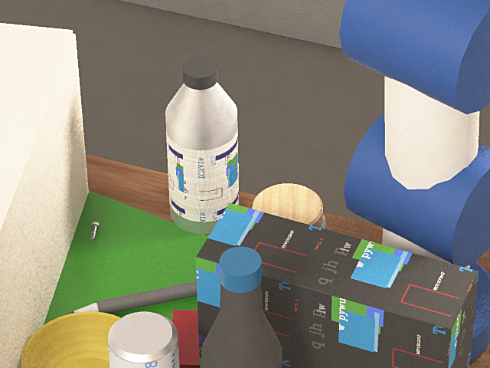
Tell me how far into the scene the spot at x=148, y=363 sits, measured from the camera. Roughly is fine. 1.5 m.
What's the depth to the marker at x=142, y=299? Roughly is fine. 1.7 m.
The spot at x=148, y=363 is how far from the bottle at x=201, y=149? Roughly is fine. 0.3 m.
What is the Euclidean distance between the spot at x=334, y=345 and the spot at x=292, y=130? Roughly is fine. 1.8 m.
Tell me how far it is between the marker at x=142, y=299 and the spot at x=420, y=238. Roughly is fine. 0.3 m.
